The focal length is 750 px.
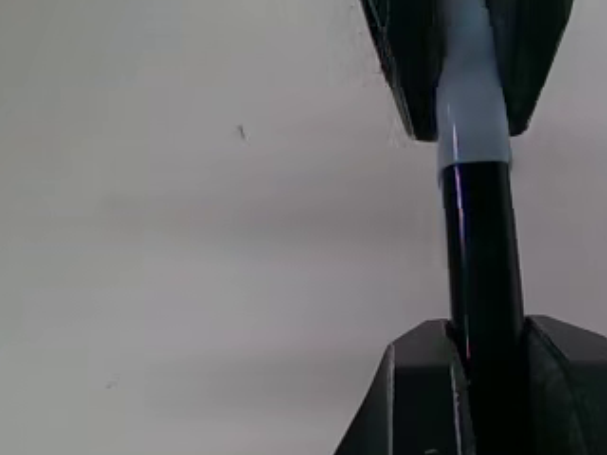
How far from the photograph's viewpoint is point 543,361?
0.08 metres

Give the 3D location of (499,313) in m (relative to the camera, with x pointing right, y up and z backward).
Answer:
(0.024, -0.010, -0.088)

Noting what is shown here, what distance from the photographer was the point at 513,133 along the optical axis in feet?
0.34

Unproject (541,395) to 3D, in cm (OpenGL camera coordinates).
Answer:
(2.6, -1.8, -7.8)

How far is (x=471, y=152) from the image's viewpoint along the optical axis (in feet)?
0.31

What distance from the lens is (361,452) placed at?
70 mm

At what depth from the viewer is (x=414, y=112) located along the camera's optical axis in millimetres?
103

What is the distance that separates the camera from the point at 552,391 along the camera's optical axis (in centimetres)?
7.3

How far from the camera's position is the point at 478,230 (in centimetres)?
9.2

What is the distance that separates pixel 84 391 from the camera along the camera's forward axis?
8.10 inches

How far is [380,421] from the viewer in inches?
2.85
